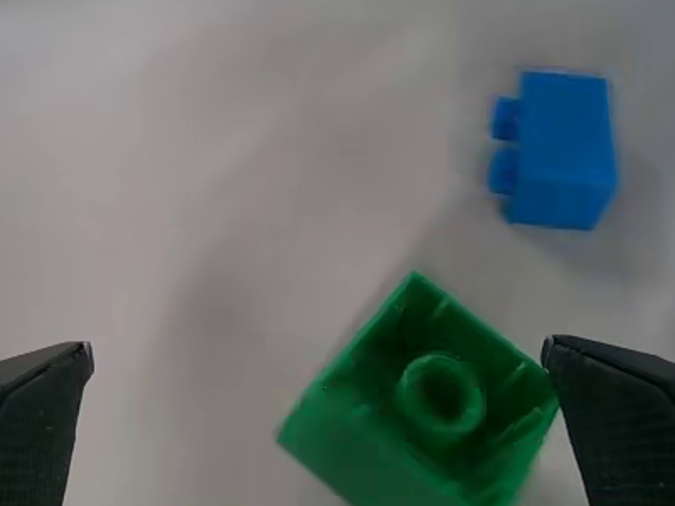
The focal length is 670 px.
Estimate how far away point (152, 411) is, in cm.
12.3
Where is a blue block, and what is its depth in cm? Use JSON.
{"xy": [558, 150], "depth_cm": 13.4}
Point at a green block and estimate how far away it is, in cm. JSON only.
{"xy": [426, 417], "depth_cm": 10.6}
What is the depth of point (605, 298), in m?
0.13
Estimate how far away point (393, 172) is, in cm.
15.2
